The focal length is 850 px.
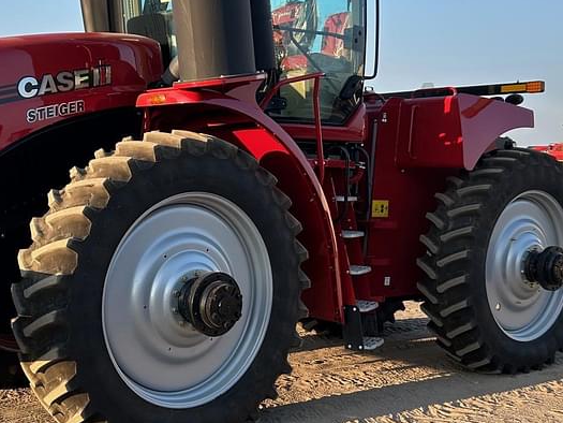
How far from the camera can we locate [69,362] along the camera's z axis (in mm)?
3310

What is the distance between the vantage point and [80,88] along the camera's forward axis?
4.04 metres

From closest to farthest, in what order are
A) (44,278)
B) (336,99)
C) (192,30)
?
(44,278) < (192,30) < (336,99)

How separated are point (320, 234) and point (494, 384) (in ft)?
5.15

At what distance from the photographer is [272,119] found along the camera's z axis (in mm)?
4648

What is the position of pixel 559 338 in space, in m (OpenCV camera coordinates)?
(1.85, 0.85, 5.81)

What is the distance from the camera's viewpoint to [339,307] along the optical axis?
448 cm

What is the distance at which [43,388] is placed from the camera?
3383mm

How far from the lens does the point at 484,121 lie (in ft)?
18.7

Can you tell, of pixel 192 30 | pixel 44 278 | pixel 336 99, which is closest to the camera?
pixel 44 278

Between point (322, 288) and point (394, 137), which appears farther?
point (394, 137)

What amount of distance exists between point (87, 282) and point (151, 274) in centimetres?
44

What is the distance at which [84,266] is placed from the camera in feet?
11.0

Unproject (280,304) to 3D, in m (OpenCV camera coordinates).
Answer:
(-0.01, 0.45, 4.09)

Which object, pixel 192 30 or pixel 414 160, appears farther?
pixel 414 160

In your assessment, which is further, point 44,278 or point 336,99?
point 336,99

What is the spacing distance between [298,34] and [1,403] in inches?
108

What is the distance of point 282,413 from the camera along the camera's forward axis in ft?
14.3

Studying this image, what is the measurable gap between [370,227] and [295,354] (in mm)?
1138

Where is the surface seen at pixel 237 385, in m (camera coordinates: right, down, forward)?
(-0.21, 0.82, 3.94)

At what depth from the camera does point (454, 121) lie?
17.9 ft

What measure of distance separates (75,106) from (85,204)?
76 cm

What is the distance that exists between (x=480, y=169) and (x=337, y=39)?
1.24 m
